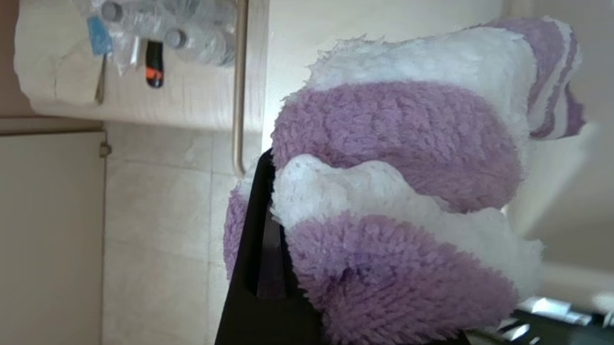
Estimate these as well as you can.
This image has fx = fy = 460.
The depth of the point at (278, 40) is 48 centimetres.
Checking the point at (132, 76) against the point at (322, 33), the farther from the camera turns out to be the point at (132, 76).
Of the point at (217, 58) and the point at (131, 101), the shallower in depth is the point at (217, 58).
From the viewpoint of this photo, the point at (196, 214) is 150 centimetres away.
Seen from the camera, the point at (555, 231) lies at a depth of 43 centimetres.
